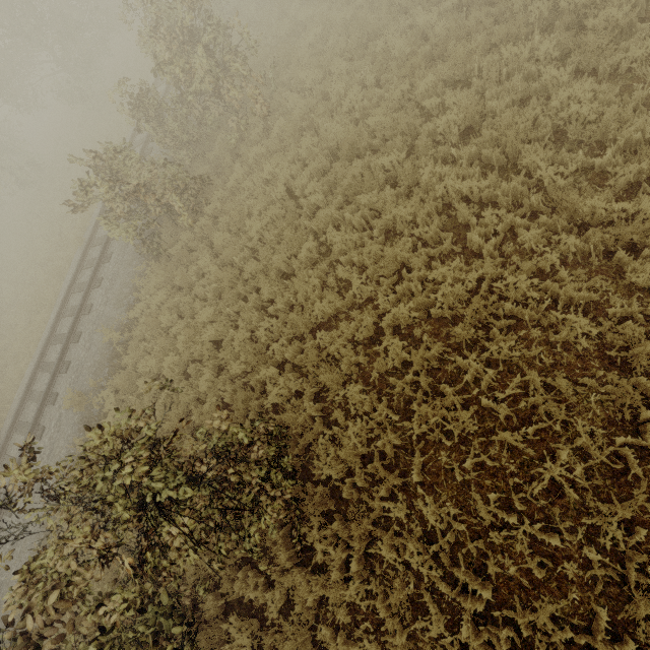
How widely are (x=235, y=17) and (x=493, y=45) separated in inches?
289

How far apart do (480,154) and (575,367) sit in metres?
4.52

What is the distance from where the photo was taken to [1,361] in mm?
14266

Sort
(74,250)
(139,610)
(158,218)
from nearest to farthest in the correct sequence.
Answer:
(139,610) → (158,218) → (74,250)

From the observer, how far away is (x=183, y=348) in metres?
8.60

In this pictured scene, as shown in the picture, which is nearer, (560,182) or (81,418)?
(560,182)

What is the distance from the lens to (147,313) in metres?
10.2

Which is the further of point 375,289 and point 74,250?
point 74,250

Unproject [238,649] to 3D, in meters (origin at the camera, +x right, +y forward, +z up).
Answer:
(-1.39, 5.20, -5.19)

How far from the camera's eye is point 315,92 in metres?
9.83

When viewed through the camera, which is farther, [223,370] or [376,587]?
[223,370]

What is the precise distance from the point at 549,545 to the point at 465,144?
7.27 m

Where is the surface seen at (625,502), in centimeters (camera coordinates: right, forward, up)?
(364, 394, -215)

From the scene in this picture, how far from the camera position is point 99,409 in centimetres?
977

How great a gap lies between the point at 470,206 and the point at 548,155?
4.69 feet

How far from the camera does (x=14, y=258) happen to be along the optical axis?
19.6 m

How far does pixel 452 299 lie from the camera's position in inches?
214

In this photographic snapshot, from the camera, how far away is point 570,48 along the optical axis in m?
6.55

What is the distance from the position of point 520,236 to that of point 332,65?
7782mm

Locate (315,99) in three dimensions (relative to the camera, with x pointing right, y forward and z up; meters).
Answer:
(-0.28, 9.45, 6.57)

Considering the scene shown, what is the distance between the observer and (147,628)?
388 centimetres

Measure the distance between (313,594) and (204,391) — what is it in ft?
16.2

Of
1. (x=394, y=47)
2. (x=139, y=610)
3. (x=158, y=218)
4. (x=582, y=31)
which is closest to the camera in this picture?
(x=139, y=610)
